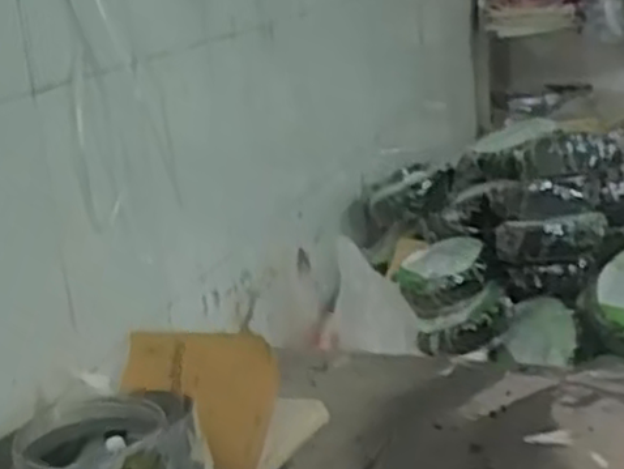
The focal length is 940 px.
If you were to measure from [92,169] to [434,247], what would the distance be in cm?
84.2

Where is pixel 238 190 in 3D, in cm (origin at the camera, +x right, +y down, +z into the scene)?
(-10.7, -6.4, 134.9)

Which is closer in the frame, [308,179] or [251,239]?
[251,239]

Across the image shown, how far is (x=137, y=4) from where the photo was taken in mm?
1062

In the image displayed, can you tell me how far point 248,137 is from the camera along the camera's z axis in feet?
4.575

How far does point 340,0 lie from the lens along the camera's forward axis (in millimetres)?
1860

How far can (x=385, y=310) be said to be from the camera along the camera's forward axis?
141.8 cm

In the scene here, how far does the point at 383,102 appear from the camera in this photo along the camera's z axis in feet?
7.074

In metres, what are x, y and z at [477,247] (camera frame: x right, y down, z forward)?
(0.274, 0.021, 1.599)

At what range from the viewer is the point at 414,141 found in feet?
7.963

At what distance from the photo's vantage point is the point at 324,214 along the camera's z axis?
67.87 inches

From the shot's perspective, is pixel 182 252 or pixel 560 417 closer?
pixel 560 417

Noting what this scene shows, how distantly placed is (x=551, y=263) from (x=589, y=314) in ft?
0.323

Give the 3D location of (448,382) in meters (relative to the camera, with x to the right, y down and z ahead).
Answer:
(0.165, 0.179, 1.167)

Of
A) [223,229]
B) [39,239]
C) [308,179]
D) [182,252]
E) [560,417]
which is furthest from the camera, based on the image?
[308,179]

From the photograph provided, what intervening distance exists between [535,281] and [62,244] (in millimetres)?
880

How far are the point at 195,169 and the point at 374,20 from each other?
1003mm

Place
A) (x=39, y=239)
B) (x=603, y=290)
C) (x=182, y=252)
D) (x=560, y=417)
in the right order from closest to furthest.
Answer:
(x=39, y=239), (x=560, y=417), (x=182, y=252), (x=603, y=290)

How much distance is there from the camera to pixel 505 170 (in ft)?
5.800

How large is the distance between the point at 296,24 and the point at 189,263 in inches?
24.23

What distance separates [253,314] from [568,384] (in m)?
0.484

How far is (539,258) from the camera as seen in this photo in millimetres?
1543

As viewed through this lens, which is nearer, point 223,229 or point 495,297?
point 223,229
